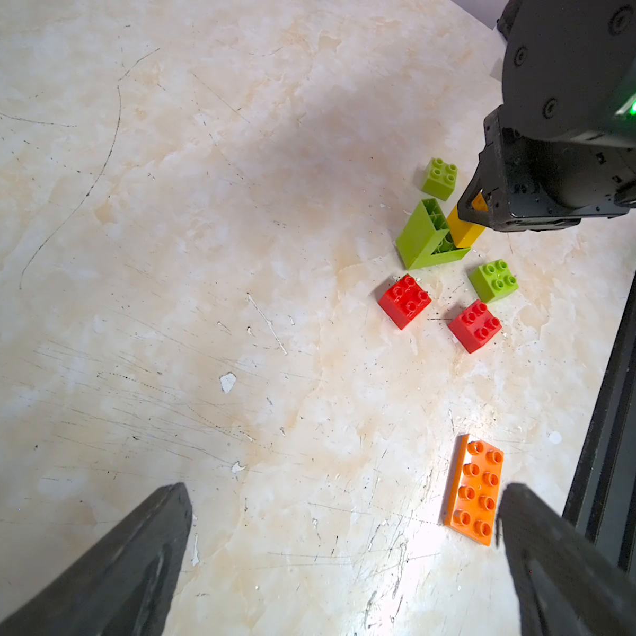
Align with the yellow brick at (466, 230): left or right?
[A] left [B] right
[B]
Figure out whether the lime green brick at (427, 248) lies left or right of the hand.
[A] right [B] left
[A]
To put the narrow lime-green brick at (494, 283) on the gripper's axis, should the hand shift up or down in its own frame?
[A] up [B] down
[B]
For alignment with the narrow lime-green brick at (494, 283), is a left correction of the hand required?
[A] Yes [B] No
[B]
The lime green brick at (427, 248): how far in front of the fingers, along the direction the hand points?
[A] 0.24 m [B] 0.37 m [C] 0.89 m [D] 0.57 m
[A]
